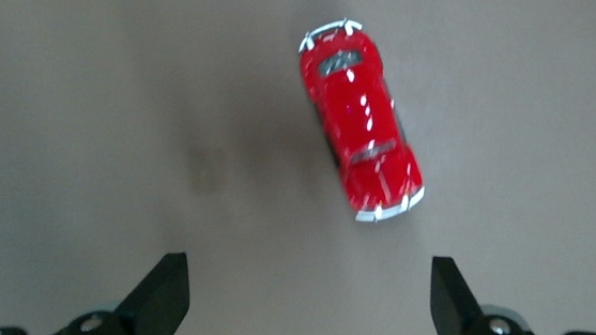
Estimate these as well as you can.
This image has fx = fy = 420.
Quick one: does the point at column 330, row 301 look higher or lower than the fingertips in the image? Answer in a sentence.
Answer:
In the image, the point at column 330, row 301 appears lower than the fingertips.
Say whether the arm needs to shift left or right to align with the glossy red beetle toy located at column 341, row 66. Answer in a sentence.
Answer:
To line up with the glossy red beetle toy, the gripper must shift right.
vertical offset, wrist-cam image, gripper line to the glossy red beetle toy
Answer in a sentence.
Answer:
The vertical component of the glossy red beetle toy's offset from the gripper axis, in the wrist image, is 79 mm up.
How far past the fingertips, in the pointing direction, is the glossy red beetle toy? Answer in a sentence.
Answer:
The fingertips would come level with the glossy red beetle toy after a forward move of 69 mm.
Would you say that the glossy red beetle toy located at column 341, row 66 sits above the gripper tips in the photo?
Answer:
Yes.
